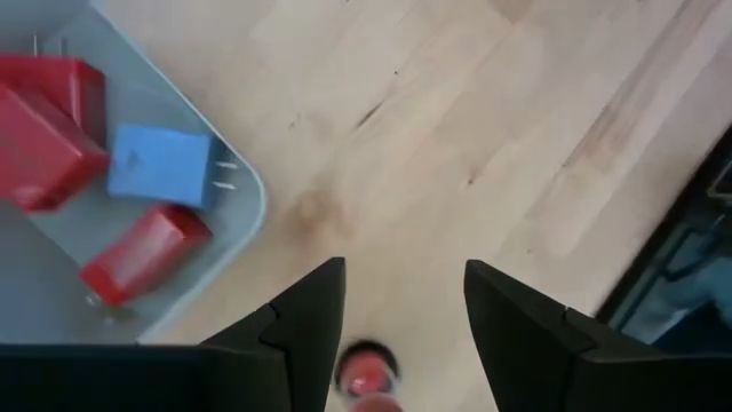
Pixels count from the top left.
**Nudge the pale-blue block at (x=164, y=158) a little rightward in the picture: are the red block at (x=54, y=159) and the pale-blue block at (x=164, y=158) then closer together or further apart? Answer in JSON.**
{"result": "further apart"}

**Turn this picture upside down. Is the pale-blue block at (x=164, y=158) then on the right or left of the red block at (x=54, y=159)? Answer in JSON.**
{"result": "left"}

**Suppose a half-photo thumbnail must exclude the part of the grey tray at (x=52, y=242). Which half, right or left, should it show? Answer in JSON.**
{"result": "right"}

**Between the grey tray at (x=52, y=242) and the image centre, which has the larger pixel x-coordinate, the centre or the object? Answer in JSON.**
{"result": "the centre"}

